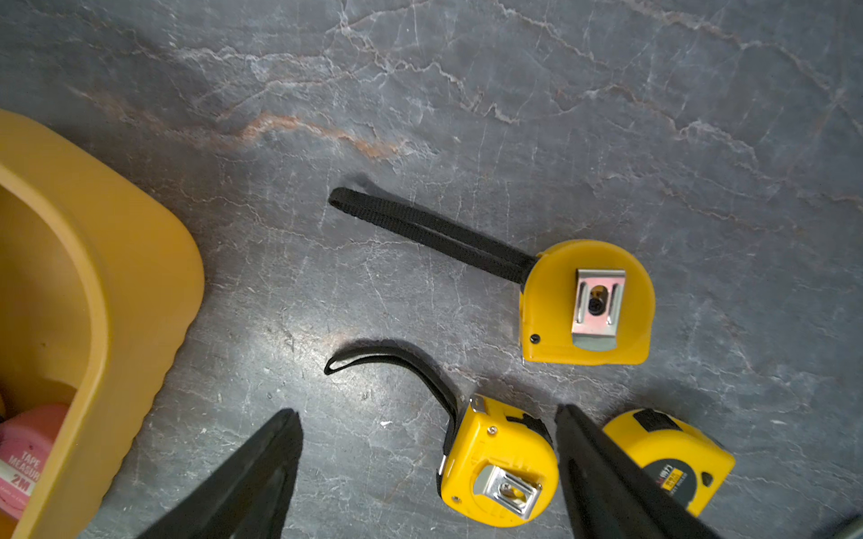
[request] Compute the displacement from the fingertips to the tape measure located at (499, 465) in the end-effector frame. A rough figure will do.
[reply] Head 4 centimetres right, 7 centimetres down and 3 centimetres forward.
